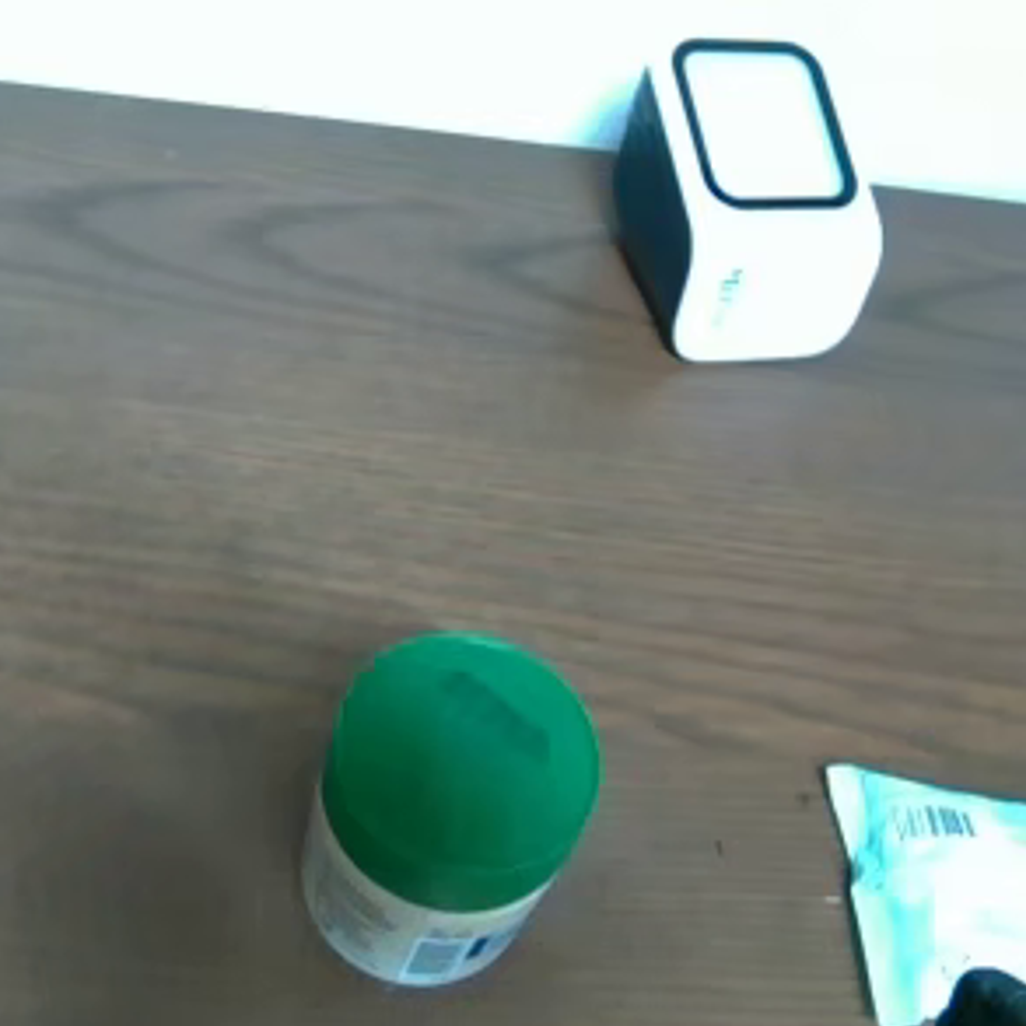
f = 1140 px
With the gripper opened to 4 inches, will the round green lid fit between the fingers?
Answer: Yes.
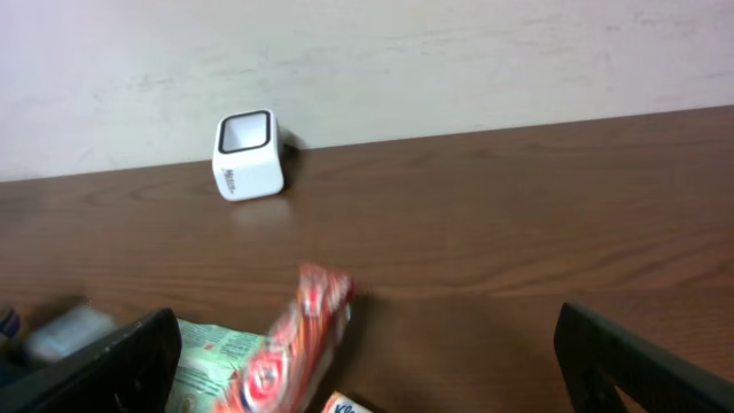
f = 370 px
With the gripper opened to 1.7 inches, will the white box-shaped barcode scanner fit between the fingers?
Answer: No.
